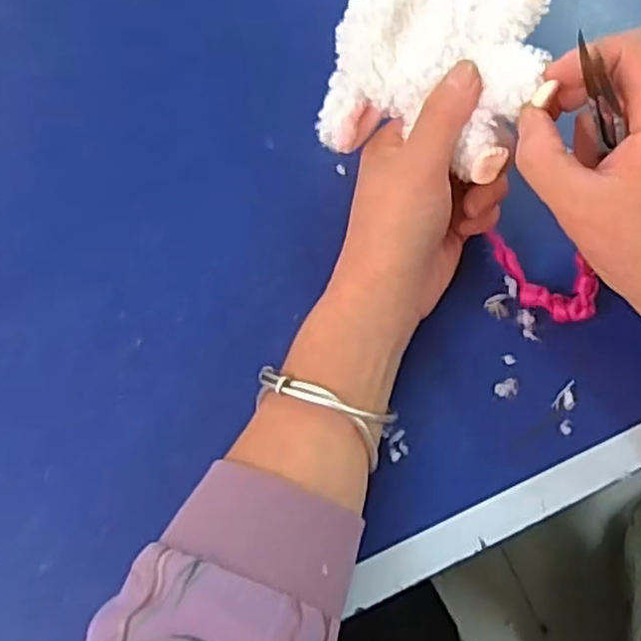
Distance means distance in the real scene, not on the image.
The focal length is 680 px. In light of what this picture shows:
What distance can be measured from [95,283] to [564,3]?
353 mm

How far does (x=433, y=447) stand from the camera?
356mm

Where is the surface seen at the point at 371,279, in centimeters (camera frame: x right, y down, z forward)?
(2.6, -2.0, 31.9)

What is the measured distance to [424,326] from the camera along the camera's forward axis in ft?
1.210

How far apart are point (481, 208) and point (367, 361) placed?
97 millimetres

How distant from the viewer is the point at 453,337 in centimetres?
36.6

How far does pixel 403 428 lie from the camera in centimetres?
36.0

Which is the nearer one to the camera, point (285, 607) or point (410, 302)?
point (285, 607)

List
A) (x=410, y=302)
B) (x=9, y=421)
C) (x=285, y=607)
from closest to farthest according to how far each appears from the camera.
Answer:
(x=285, y=607), (x=410, y=302), (x=9, y=421)

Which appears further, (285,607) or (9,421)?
(9,421)

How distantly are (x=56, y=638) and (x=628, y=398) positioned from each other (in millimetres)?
295

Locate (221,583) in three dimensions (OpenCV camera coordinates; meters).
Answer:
(-0.034, 0.099, 0.292)

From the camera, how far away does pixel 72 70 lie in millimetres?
474

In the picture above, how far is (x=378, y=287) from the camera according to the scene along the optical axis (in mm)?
319

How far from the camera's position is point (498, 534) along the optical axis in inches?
13.30

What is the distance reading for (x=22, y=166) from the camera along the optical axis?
0.462 meters

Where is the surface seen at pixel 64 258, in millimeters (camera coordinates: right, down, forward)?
(-146, -40, 434)

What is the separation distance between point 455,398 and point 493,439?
0.094 ft

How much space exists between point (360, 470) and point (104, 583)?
0.135 m

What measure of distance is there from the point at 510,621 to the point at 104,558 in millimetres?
595

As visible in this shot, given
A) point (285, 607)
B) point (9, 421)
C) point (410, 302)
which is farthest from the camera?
point (9, 421)

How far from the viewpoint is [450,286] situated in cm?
37.2
